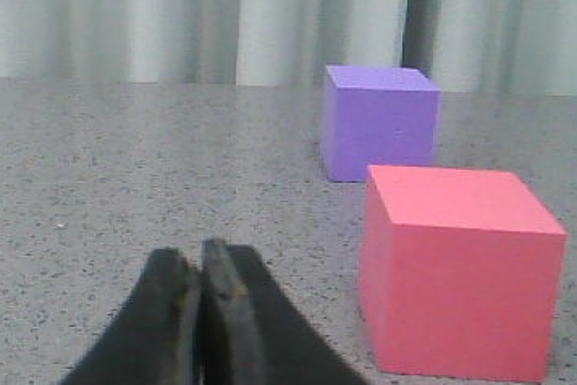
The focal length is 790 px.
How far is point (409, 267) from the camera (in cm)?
28.5
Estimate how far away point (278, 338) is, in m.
0.089
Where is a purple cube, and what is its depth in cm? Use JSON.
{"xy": [379, 107], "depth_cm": 47.1}
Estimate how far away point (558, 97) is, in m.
0.699
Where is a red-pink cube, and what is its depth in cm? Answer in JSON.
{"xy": [461, 259], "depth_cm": 28.2}
